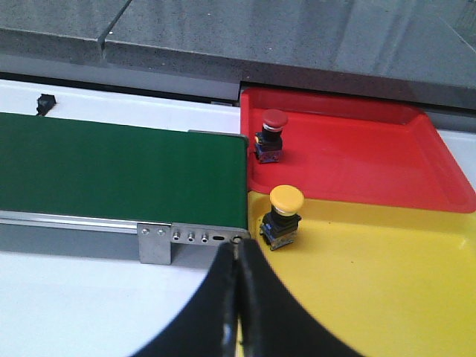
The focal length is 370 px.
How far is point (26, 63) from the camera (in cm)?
60.5
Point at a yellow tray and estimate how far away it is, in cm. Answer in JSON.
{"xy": [384, 275], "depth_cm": 42.4}
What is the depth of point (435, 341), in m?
0.38
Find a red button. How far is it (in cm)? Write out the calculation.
Position in the image: (275, 118)
Endpoints: (262, 118), (287, 118)
Span in pixels = 287 - 262 = 25 px
Real span ≈ 3.4 cm
Depth = focal length · real span / span in pixels = 370 · 3.4 / 25 = 50.3 cm
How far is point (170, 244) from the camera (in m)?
0.38
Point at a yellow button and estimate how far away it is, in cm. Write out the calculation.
Position in the image: (286, 198)
Endpoints: (275, 187), (297, 210)
Span in pixels = √((297 - 275)² + (210 - 187)²) = 32 px
Real span ≈ 3.6 cm
Depth = focal length · real span / span in pixels = 370 · 3.6 / 32 = 41.6 cm
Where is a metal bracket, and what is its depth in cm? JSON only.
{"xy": [156, 237], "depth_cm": 37.0}
